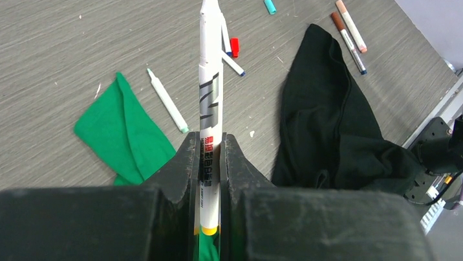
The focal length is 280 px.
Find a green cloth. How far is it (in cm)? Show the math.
Pixel: (116, 128)
Endpoints: (95, 153), (146, 114)
Apparent span = sqrt((146 - 95)^2 + (153 - 114)^2) = 64 px
Real span: about 8.4 cm
Depth = focal length * real span / apparent span = 280 * 8.4 / 64 = 36.8 cm
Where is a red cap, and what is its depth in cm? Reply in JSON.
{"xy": [233, 41], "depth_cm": 47.6}
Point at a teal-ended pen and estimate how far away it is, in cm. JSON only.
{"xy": [268, 2], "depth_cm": 52.7}
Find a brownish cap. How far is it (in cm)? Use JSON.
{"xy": [338, 22], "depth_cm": 56.6}
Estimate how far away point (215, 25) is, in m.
0.104
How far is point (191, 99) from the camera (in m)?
0.432
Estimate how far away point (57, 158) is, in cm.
35.6
